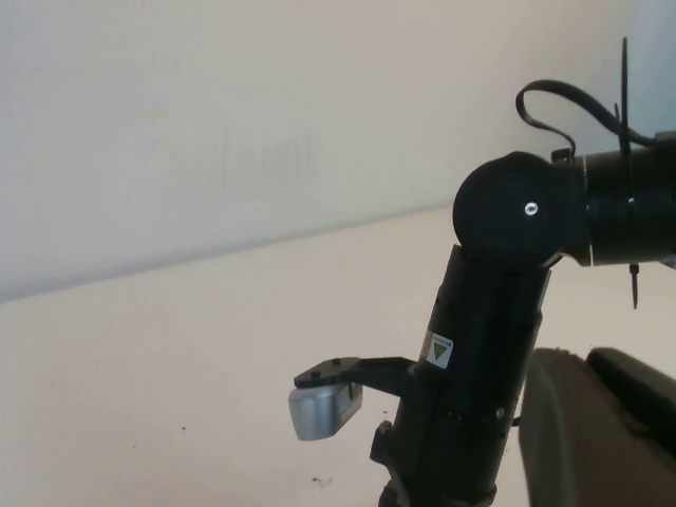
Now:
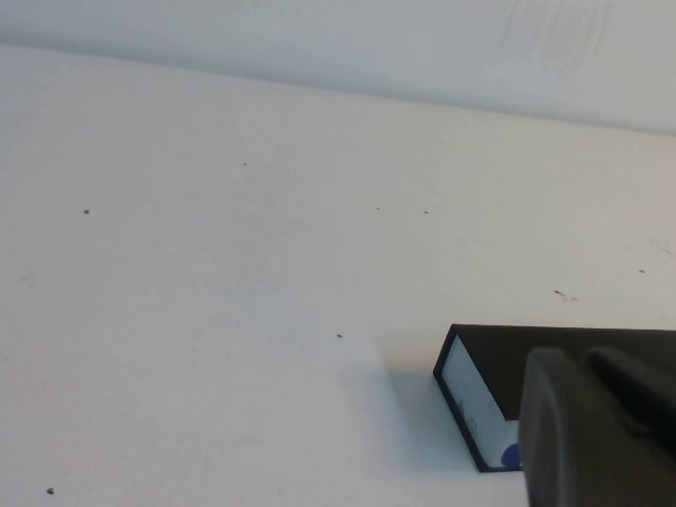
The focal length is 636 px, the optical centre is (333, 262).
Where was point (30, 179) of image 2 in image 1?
out of view
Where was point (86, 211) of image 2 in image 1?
out of view
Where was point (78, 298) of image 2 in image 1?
out of view
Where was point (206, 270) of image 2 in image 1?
out of view
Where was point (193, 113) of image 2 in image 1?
out of view
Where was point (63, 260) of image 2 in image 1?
out of view
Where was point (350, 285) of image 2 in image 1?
out of view
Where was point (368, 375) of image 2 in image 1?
out of view
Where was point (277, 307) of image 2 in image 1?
out of view
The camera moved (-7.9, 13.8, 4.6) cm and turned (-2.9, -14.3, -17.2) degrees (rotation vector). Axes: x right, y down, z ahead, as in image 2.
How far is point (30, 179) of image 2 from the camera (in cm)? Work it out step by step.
Match in image 1: out of view, so can't triangulate
Estimated depth ≈ 41.9 cm
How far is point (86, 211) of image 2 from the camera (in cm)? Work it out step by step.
Match in image 1: out of view, so can't triangulate
Estimated depth ≈ 39.8 cm
